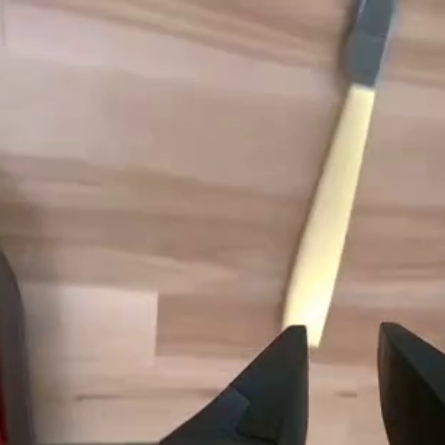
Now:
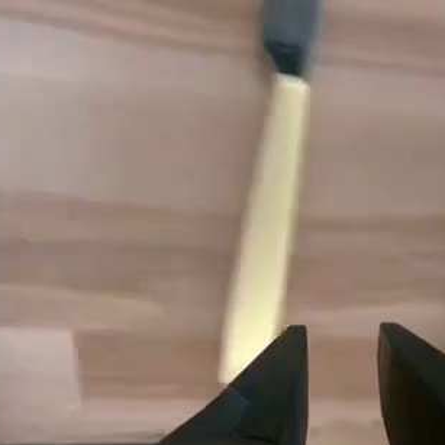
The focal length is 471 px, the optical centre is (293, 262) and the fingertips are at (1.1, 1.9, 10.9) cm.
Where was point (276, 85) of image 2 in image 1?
[350, 94]
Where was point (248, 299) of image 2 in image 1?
[310, 276]
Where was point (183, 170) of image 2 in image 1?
[266, 159]
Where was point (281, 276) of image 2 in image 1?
[340, 256]
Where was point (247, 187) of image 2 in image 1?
[317, 179]
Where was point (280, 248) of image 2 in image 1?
[341, 232]
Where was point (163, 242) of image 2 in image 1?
[243, 220]
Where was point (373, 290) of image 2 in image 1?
[410, 268]
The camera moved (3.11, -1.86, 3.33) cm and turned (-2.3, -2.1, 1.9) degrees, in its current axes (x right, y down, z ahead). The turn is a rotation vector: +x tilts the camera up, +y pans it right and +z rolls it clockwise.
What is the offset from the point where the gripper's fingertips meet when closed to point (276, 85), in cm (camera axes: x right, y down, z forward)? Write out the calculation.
Match in image 1: (350, 94)
Lens distortion: small
Corrected for the turn = (350, 94) rotated by (2.3, 2.1, -1.9) degrees = (363, 69)
Disparity in x = 363 − 276 = 87 px
Pixels from centre = 363 − 293 = 70 px
Depth = (focal length × move right − pixels from centre × move ahead) / disparity = (471 × 3.11 − 70 × 3.33) / 87 = (1464.81 − 233.1) / 87 = 1231.71 / 87 = 14.2 cm
Right of the camera = (x − centre x) × depth / focal length = (276 − 293) × 14.2 / 471 = -0.5 cm
Down from the camera = (y − centre y) × depth / focal length = (85 − 262) × 14.2 / 471 = -5.3 cm
Offset = (right, down, depth) − fingertips = (-0.5, -5.3, 14.2) − (1.1, 1.9, 10.9) = (-1.6, -7.2, 3.3) cm
Between the fingers? no
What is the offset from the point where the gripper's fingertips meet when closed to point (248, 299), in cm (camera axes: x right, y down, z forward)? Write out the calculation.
Match in image 1: (310, 276)
Lens distortion: small
Corrected for the turn = (310, 276) rotated by (2.3, 2.1, -1.9) degrees = (327, 256)
Disparity in x = 327 − 248 = 79 px
Pixels from centre = 327 − 293 = 34 px
Depth = (focal length × move right − pixels from centre × move ahead) / disparity = (471 × 3.11 − 34 × 3.33) / 79 = (1464.81 − 113.22) / 79 = 1351.59 / 79 = 17.1 cm
Right of the camera = (x − centre x) × depth / focal length = (248 − 293) × 17.1 / 471 = -1.6 cm
Down from the camera = (y − centre y) × depth / focal length = (299 − 262) × 17.1 / 471 = 1.3 cm
Offset = (right, down, depth) − fingertips = (-1.6, 1.3, 17.1) − (1.1, 1.9, 10.9) = (-2.7, -0.6, 6.2) cm
Between the fingers? no
